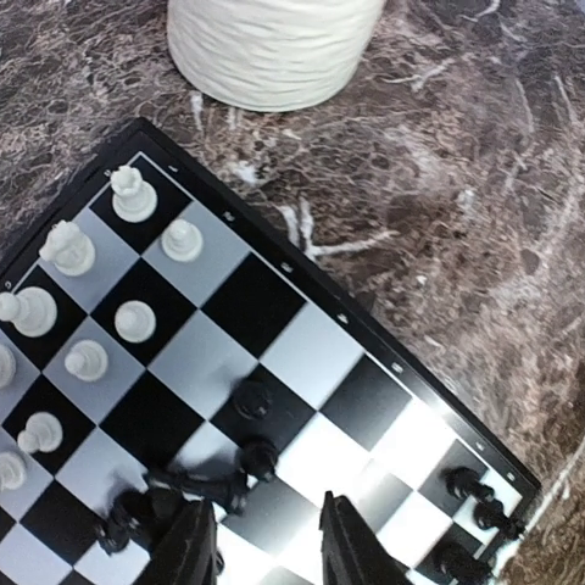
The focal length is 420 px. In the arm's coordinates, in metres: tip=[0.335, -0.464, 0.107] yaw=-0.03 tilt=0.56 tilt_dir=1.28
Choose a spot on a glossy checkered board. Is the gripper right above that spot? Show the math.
Glossy checkered board: at (258, 299)
Where the gripper would land: (240, 451)
Error right in the picture ≈ 0.009 m
Error up in the picture ≈ 0.061 m
Picture right, in the arm's axes = (cos(yaw), sin(yaw)) = (cos(-0.03), sin(-0.03)) = (1.000, -0.030)
Picture up, in the arm's axes = (-sin(yaw), cos(yaw)) = (0.030, 1.000)
Move = error right × picture right + error up × picture up = 0.009 × (1.000, -0.030) + 0.061 × (0.030, 1.000) = (0.011, 0.061) m
New position = tip + move = (0.335, -0.464) + (0.011, 0.061) = (0.346, -0.403) m
Length of the move = √(0.011² + 0.061²) = 0.062 m
Lined up (within 0.02 m)? 0.062 ≥ 0.02, so no
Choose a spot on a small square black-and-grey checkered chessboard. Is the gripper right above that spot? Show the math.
Small square black-and-grey checkered chessboard: at (349, 319)
Where the gripper would land: (240, 451)
Error right in the picture ≈ 0.047 m
Error up in the picture ≈ 0.052 m
Picture right, in the arm's axes = (cos(yaw), sin(yaw)) = (cos(-0.03), sin(-0.03)) = (1.000, -0.030)
Picture up, in the arm's axes = (-sin(yaw), cos(yaw)) = (0.030, 1.000)
Move = error right × picture right + error up × picture up = 0.047 × (1.000, -0.030) + 0.052 × (0.030, 1.000) = (0.049, 0.051) m
New position = tip + move = (0.335, -0.464) + (0.049, 0.051) = (0.384, -0.413) m
Length of the move = √(0.049² + 0.051²) = 0.071 m
Lined up (within 0.02 m)? 0.071 ≥ 0.02, so no
